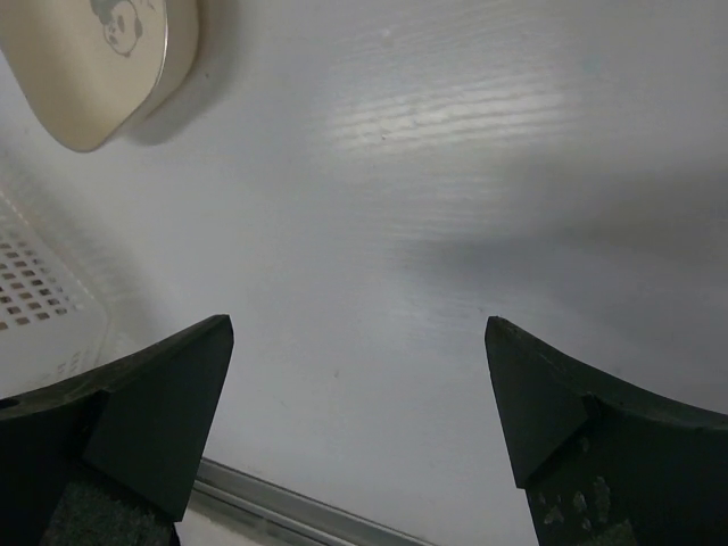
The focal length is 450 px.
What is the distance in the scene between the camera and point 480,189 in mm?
184

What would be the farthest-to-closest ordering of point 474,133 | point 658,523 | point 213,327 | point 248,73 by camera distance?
point 248,73
point 474,133
point 213,327
point 658,523

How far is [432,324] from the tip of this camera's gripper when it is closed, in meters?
0.075

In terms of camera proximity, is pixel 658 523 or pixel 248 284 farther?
pixel 248 284

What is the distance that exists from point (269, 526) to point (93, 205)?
28.7cm

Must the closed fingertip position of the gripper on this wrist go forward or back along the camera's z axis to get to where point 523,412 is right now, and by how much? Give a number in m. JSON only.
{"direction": "back", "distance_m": 0.038}

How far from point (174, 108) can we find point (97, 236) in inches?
5.58

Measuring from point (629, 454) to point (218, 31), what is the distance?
244 mm

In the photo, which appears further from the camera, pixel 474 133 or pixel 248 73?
pixel 248 73

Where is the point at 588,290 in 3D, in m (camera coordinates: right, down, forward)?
(0.085, 0.008, 0.176)

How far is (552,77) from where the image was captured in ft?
0.519

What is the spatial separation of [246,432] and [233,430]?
0.013 m

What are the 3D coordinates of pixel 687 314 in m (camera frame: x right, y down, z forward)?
(0.114, 0.016, 0.161)

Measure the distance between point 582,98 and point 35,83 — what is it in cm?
30.0

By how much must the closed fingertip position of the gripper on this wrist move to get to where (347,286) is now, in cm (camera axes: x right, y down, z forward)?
(-0.8, -1.1, 8.4)

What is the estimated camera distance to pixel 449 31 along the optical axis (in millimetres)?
170

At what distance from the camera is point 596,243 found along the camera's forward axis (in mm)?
169

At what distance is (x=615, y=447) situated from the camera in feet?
0.227

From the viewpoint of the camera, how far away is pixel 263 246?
9.99 inches

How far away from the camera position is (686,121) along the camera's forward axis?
0.144 metres

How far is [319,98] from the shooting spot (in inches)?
8.12

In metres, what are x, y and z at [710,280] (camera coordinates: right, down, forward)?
(0.118, 0.004, 0.154)

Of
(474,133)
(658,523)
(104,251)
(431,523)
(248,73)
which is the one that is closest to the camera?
(658,523)

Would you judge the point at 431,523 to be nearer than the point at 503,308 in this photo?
No

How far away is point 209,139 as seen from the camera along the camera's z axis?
24.7 centimetres

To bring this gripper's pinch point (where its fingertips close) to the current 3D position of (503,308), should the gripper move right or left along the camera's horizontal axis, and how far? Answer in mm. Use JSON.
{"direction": "right", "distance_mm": 62}

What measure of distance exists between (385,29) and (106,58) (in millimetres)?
190
